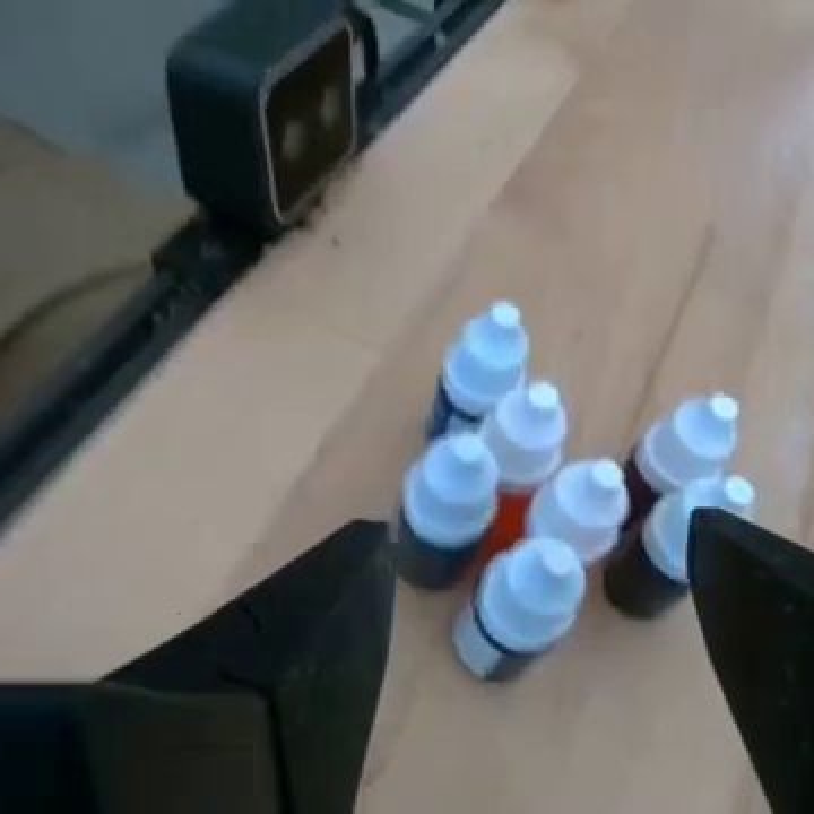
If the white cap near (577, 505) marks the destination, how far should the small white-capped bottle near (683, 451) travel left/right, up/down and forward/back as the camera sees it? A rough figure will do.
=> 2 cm left, 1 cm down, 1 cm back
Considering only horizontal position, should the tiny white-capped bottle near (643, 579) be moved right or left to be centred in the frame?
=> left
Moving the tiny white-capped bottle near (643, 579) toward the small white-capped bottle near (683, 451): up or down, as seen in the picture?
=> up
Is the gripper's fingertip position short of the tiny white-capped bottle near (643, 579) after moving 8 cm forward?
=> nope
